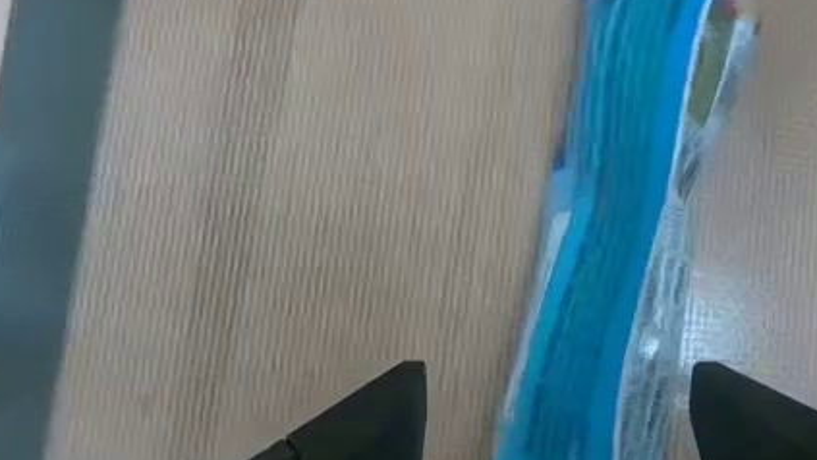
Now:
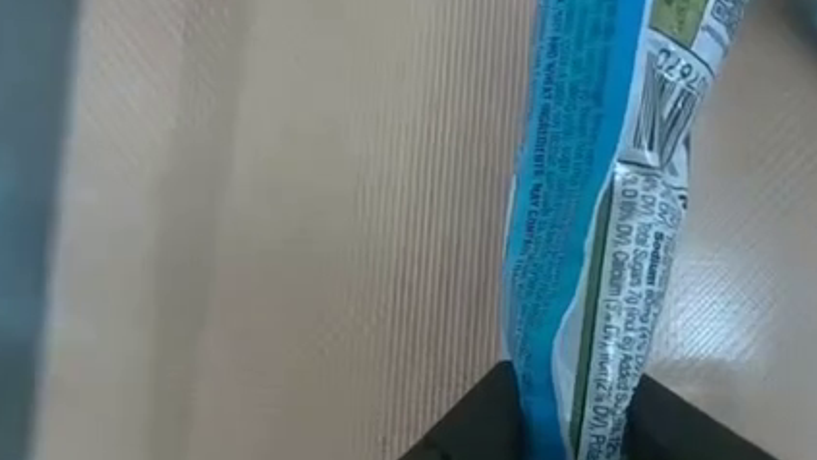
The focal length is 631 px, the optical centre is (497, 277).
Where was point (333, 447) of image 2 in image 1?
hidden
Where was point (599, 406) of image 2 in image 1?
moved
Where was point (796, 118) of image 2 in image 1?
out of view
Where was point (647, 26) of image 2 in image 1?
moved
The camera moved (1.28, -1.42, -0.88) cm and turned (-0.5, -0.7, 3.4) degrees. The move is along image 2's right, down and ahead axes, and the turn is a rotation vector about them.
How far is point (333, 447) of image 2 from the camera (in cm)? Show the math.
Match in image 1: hidden, so can't triangulate
Estimated depth ≈ 15.2 cm
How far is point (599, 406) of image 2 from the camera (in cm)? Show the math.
Match in image 1: it moved, so can't triangulate
Estimated depth ≈ 8.5 cm
